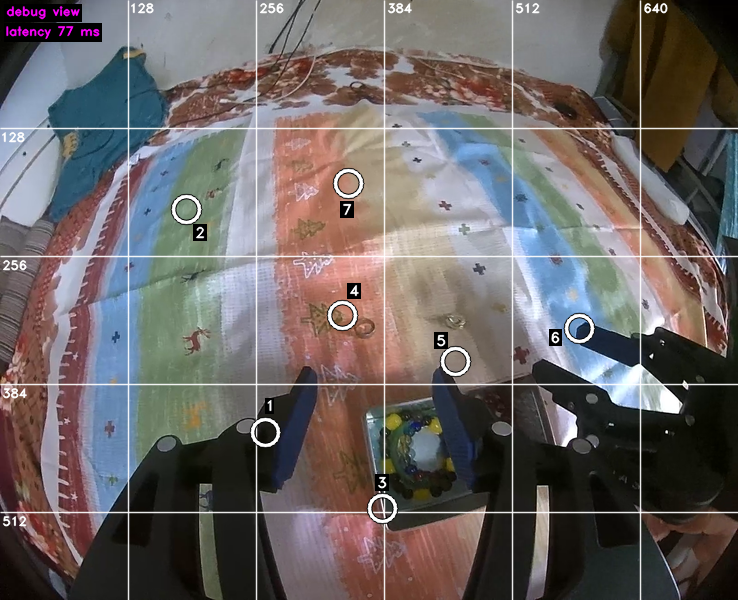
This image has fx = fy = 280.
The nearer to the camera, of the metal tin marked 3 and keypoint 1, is keypoint 1.
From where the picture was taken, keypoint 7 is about 378 millimeters away.
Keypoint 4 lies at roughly 285 millimeters from the camera.
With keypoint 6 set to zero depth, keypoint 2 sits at 171 millimeters.
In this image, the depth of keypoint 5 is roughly 269 millimeters.
